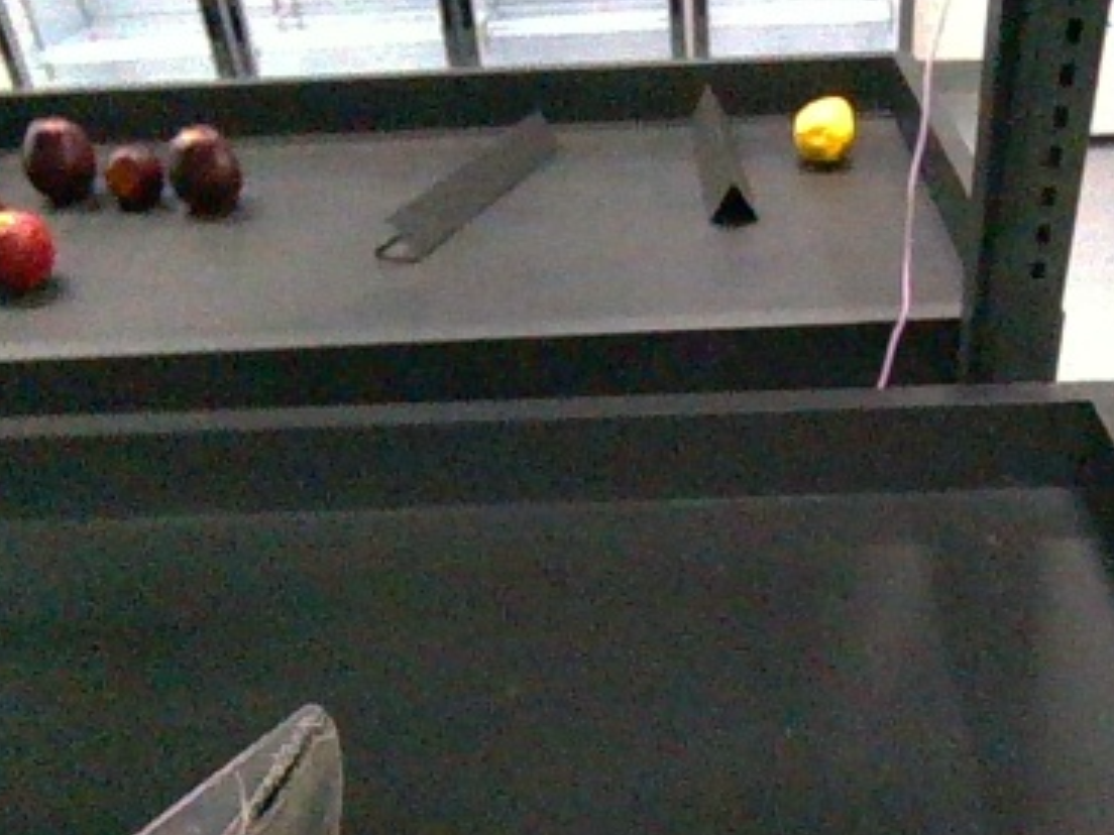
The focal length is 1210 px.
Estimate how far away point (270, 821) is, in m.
0.084
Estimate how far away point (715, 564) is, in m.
0.780
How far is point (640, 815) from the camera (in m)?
0.603
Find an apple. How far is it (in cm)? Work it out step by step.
Pixel: (59, 158)
Opposite edges: (59, 119), (59, 204)
Size in the image = 204 - 119 = 85 px
Real size: about 9.3 cm
Distance from the camera = focal length * real size / size in the image = 1210 * 9.3 / 85 = 132.4 cm
